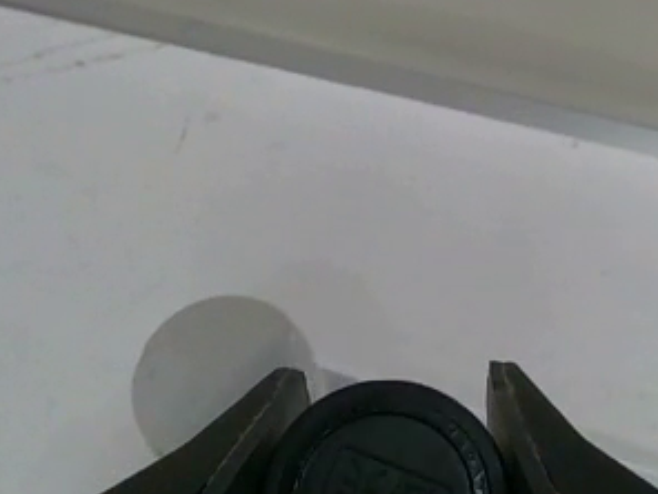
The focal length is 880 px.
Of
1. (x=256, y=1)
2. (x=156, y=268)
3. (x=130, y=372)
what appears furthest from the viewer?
(x=256, y=1)

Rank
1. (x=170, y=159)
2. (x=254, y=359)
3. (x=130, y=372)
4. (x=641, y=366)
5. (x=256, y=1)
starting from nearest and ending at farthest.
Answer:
(x=254, y=359) → (x=641, y=366) → (x=130, y=372) → (x=170, y=159) → (x=256, y=1)

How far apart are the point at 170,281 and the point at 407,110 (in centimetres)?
16.9

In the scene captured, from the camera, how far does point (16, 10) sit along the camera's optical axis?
0.610 metres

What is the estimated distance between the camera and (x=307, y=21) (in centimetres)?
55.5

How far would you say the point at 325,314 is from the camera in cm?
45.4

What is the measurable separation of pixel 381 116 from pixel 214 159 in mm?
100

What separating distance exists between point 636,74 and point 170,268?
0.919ft

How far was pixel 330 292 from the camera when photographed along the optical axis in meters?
0.461

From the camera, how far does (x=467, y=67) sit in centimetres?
53.0

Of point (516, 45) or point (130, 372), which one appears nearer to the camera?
point (130, 372)

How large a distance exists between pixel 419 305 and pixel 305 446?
1.122 feet

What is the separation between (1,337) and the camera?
1.558 ft

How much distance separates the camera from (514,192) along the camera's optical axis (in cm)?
47.6

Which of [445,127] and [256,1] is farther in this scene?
[256,1]

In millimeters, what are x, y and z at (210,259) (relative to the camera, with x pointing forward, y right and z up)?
(482, -63, -7)

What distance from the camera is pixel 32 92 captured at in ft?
1.856

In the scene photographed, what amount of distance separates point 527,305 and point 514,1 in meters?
0.166

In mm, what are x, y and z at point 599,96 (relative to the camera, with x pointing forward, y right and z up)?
(505, 160, 89)

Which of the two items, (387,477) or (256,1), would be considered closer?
(387,477)

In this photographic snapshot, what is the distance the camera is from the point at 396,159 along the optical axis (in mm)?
499

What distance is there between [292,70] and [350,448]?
460mm

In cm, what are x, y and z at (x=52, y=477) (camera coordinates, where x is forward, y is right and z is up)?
(43.0, -13.1, -11.0)
